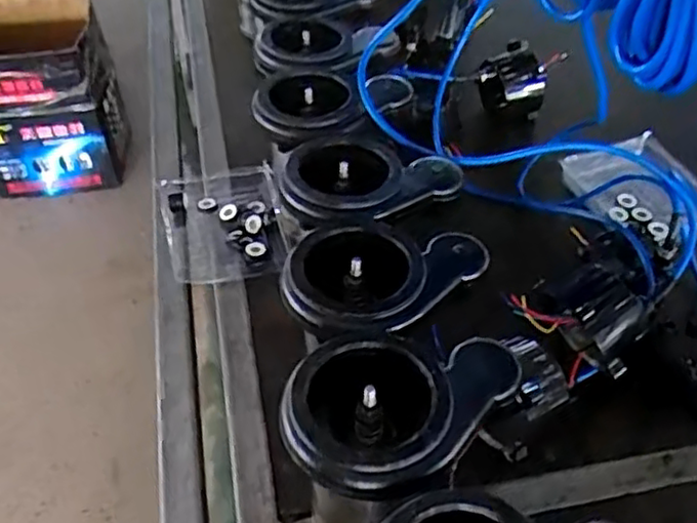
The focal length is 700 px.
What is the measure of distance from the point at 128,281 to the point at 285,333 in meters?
1.43

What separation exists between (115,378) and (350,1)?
137.6cm

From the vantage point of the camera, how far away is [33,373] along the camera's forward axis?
1.95 m

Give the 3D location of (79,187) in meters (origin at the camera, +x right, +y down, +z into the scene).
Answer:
(-0.803, -0.222, 2.100)

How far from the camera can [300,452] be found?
463mm

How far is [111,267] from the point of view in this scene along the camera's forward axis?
81.35 inches

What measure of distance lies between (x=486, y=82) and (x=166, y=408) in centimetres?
64.9

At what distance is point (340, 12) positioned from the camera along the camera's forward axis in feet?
3.05

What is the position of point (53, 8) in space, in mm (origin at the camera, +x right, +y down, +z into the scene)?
(-854, -732, 2037)

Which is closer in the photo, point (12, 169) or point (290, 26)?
point (290, 26)

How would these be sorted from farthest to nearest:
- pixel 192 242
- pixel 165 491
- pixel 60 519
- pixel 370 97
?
pixel 60 519 > pixel 192 242 > pixel 370 97 > pixel 165 491

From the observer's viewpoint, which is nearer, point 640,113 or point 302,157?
point 302,157

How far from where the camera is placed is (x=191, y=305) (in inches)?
31.15

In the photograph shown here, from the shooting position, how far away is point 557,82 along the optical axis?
102.2cm

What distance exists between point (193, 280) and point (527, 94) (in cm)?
55.4

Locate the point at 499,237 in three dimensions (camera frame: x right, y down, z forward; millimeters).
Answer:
(188, -30, 875)

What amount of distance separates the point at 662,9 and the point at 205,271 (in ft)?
1.79

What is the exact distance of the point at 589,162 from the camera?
0.96 m

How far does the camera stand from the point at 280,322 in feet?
2.49

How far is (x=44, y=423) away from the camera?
1.87m

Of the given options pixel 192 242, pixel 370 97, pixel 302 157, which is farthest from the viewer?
pixel 192 242

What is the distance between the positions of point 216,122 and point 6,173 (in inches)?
48.07
